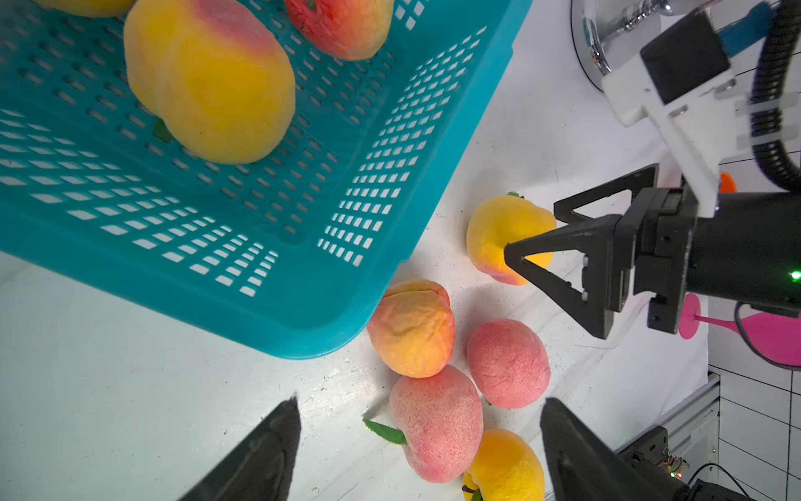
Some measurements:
gripper lateral delta to the teal basket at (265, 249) (centimetres): left 10.1
axial distance tip to the yellow peach at (210, 68) (centimetres): 9.2
the yellow peach at (210, 68) left-right relation to gripper: left
remaining gripper advance to the teal basket (centimetres): 10.8
the orange-pink peach at (435, 406) horizontal offset from tool tip (centimetres): right 1.6
axial distance tip to the orange-pink peach at (435, 406) (centimetres): 7.5
